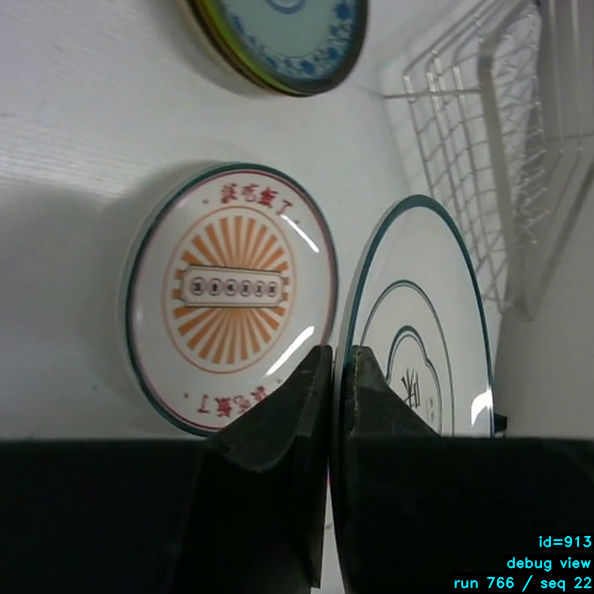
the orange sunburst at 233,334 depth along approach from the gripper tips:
10.8 centimetres.
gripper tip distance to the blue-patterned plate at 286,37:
24.2 centimetres.
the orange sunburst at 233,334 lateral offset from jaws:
Left: 7.7 centimetres.
